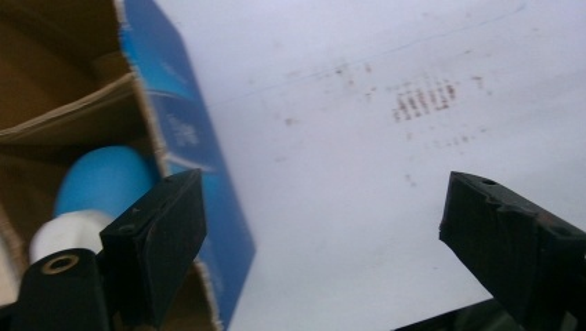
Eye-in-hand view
Query: How far is the blue bottle @ (x=104, y=181) from where the picture was taken (cm)?
Result: 16.4 cm.
Query: Given the box @ (x=185, y=138) and the white cap @ (x=57, y=233), return the one closer to the camera.
Result: The white cap.
Query: Is the point at (x=131, y=185) at less than 40 cm from the camera?
Result: Yes.
